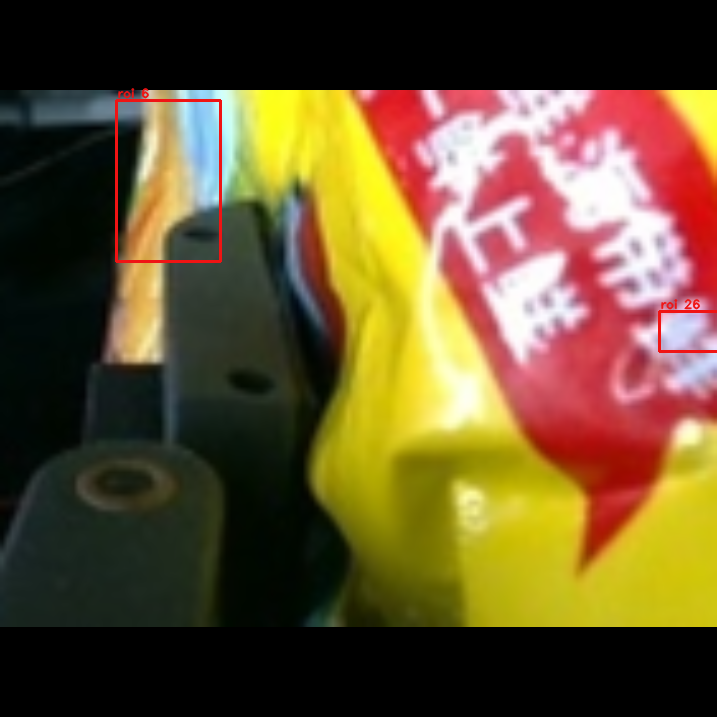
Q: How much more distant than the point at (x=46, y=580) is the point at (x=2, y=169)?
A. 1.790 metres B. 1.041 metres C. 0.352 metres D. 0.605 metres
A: A
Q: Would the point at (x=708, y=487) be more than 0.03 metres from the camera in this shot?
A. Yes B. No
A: A
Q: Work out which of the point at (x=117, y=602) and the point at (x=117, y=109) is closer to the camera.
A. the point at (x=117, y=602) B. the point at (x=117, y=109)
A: A
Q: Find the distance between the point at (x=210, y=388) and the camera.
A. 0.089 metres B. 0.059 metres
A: A
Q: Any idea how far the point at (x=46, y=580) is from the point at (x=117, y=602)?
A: 0.005 metres
